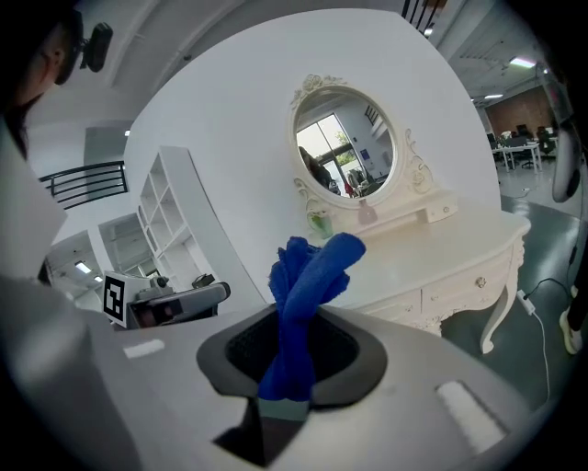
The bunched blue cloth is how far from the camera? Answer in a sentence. I'd estimate 8.6cm.
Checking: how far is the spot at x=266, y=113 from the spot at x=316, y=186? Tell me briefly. About 49.3cm.
